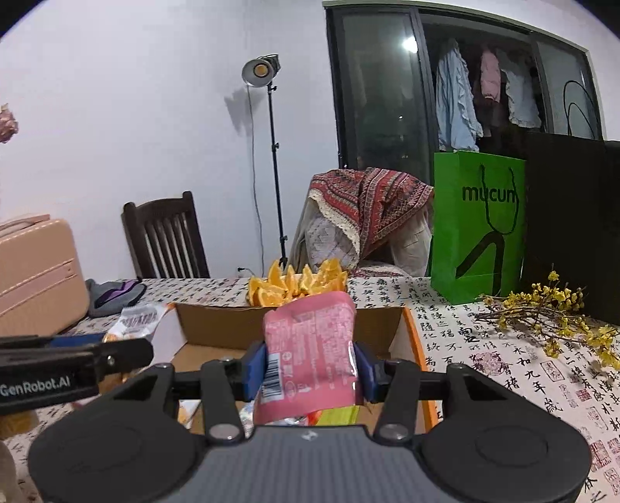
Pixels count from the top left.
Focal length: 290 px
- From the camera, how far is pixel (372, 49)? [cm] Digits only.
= 151
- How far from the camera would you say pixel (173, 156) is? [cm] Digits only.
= 105
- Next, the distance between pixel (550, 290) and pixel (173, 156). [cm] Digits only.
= 130
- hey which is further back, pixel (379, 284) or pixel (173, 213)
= pixel (173, 213)
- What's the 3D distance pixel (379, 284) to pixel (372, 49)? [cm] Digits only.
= 190
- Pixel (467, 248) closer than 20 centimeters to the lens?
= nope
